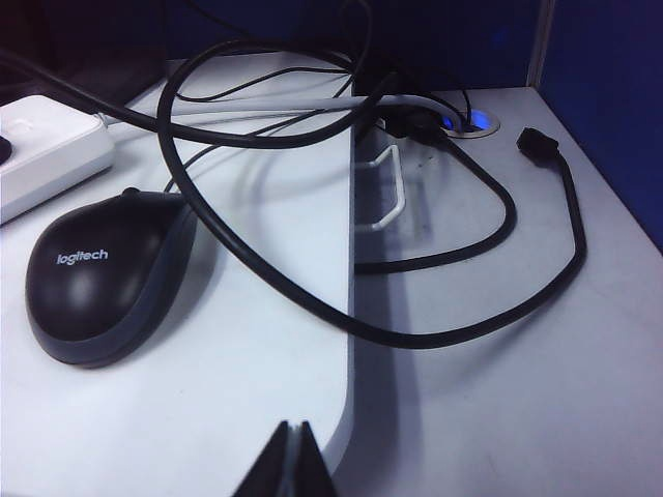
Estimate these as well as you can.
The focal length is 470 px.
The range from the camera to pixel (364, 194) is 373 mm.
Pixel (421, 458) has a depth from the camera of 208 mm.
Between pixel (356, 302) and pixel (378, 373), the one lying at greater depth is pixel (356, 302).
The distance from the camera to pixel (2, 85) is 404 mm.
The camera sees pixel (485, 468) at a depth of 203 mm.
